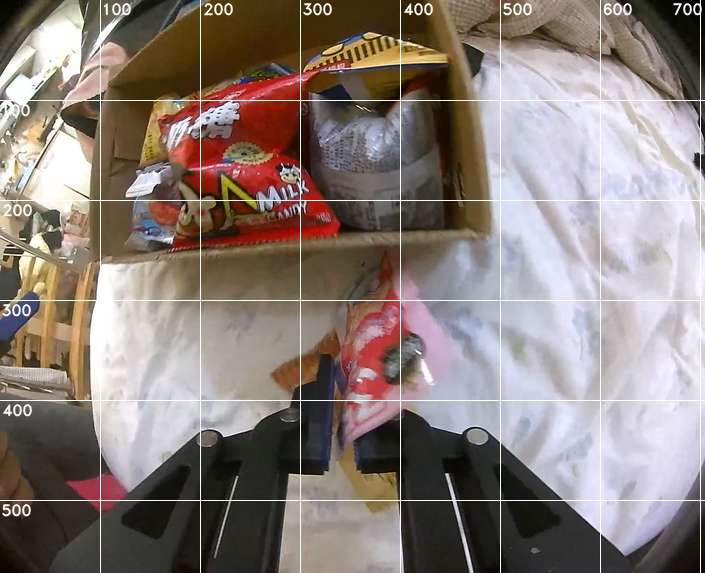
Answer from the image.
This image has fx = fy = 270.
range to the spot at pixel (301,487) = 15 centimetres
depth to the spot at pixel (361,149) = 11 centimetres
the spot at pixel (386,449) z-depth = 7 centimetres
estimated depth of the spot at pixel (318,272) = 18 centimetres
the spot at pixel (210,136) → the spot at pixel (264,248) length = 6 centimetres
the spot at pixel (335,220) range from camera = 12 centimetres
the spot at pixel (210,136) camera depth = 9 centimetres
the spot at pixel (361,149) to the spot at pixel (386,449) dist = 12 centimetres
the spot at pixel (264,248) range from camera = 11 centimetres
